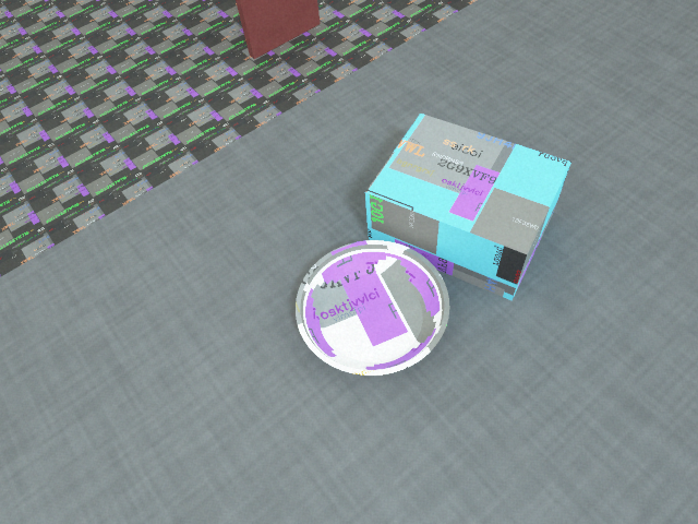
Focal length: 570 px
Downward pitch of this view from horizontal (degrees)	56 degrees
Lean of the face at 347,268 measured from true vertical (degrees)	41 degrees
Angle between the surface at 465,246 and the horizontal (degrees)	90 degrees
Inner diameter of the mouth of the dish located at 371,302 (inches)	3.1 inches
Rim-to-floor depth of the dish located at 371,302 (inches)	0.6 inches
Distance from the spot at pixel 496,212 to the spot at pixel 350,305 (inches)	3.8 inches
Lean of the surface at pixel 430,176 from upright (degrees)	90 degrees
